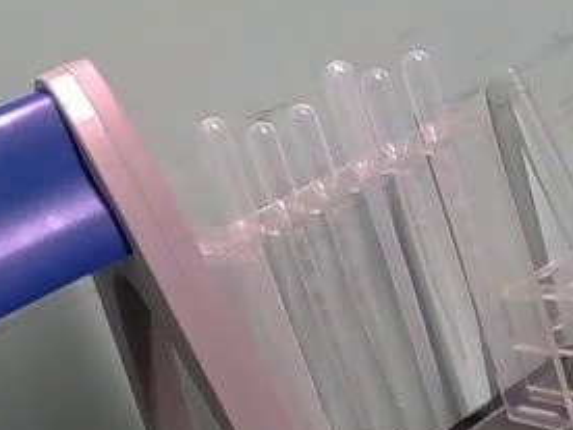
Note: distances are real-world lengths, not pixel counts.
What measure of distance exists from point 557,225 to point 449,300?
130 mm

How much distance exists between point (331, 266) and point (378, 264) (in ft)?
0.10

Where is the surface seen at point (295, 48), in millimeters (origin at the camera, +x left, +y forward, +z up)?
(-4, 523, 101)

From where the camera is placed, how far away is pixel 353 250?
0.51 metres

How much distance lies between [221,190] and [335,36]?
12.9 centimetres

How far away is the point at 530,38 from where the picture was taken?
62.7 centimetres

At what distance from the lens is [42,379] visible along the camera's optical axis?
424 mm

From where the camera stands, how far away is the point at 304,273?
1.617ft

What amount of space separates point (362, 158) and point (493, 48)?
6.37 inches

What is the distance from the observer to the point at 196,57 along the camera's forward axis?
0.49 metres

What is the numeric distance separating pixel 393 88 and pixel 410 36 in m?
0.05

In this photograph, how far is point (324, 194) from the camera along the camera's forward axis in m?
0.49

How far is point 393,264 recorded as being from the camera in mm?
511

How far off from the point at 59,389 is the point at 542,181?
0.37 meters

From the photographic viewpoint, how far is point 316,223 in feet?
1.63

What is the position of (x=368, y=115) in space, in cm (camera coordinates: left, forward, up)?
(-4.7, 51.7, 5.9)

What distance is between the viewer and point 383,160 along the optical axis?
1.667ft

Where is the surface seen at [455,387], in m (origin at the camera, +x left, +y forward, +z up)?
(-0.109, 0.551, -0.113)
